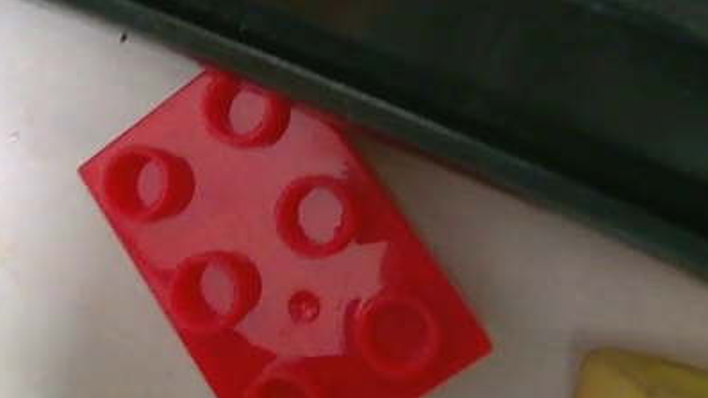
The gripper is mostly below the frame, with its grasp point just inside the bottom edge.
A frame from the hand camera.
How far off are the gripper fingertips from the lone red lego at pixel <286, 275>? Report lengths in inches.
0.7 inches
